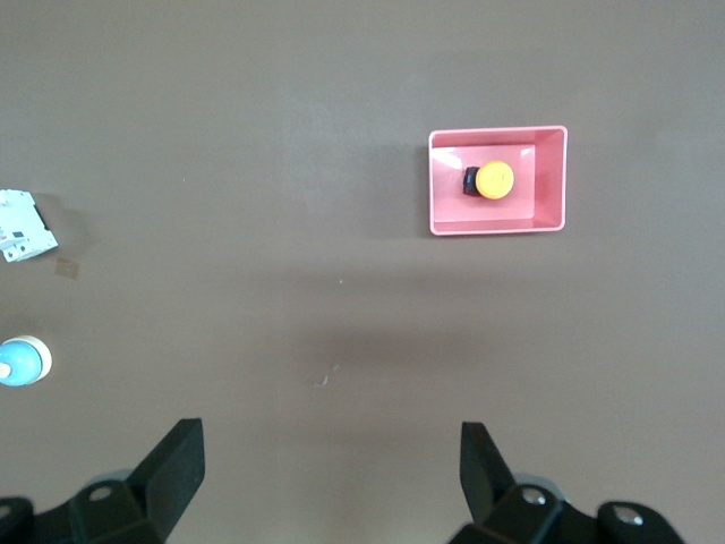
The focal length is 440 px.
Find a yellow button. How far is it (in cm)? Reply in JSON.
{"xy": [494, 178], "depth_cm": 45.0}
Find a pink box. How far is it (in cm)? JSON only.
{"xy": [535, 150], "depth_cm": 51.9}
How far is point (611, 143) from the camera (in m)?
0.52
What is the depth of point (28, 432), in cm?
59.7
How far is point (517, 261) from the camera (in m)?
0.54
